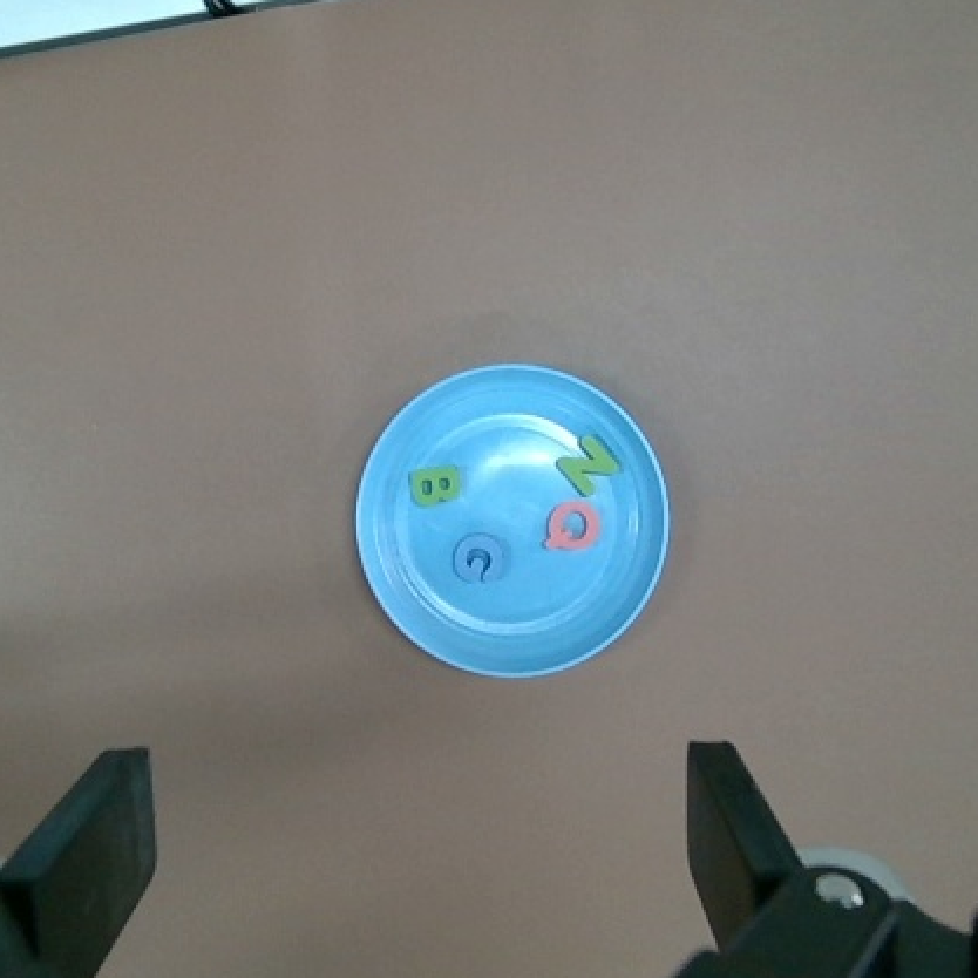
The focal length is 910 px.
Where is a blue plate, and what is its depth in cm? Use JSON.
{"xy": [512, 491], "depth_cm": 59.6}
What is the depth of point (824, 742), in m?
0.587
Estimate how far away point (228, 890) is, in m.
0.594
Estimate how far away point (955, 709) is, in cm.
58.6
